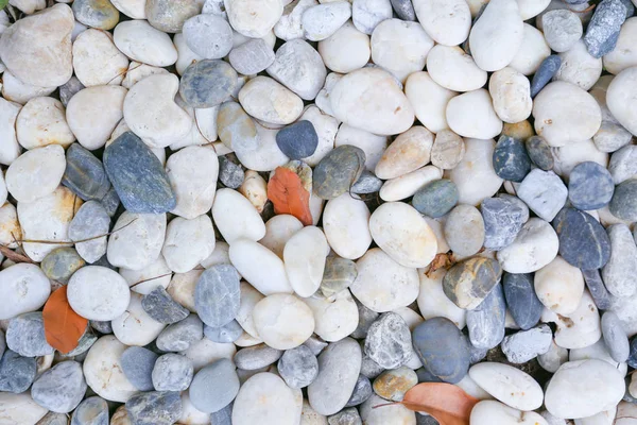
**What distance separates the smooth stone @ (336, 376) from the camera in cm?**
about 54.9 cm

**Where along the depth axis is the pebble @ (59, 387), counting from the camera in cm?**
about 54.4 cm

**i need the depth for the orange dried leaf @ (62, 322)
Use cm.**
about 54.0 cm

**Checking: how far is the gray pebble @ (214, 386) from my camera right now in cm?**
about 54.0 cm

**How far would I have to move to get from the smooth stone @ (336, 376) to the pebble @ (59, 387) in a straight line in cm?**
about 16.9 cm

